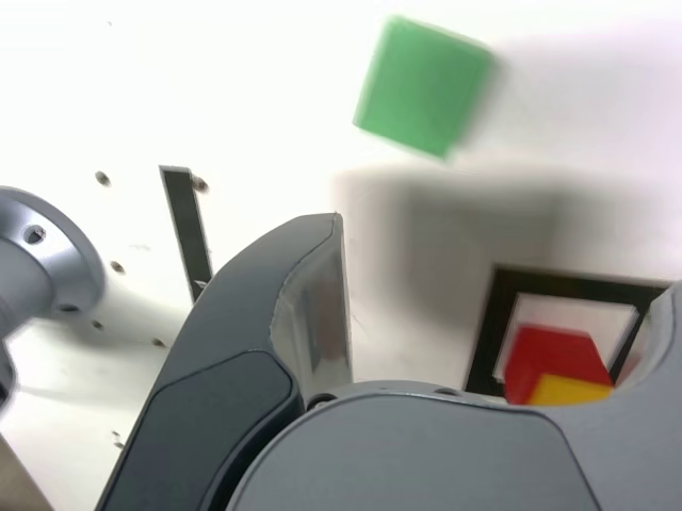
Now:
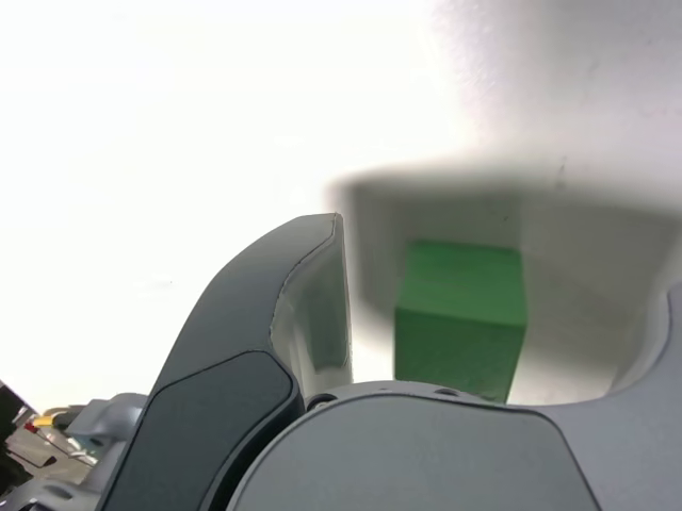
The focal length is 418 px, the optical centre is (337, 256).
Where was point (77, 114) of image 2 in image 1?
out of view
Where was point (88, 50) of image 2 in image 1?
out of view
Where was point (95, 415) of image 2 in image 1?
out of view
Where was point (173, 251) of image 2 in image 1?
out of view
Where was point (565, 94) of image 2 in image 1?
out of view
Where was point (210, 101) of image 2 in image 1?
out of view
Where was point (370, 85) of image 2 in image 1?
out of view
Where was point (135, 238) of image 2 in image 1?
out of view
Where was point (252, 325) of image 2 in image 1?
on the gripper
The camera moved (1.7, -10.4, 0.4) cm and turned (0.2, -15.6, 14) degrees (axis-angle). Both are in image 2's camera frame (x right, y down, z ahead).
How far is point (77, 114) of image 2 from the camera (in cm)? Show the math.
Same point in image 1: out of view, so can't triangulate
Depth ≈ 17.1 cm
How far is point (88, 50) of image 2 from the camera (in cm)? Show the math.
Same point in image 1: out of view, so can't triangulate
Depth ≈ 15.2 cm
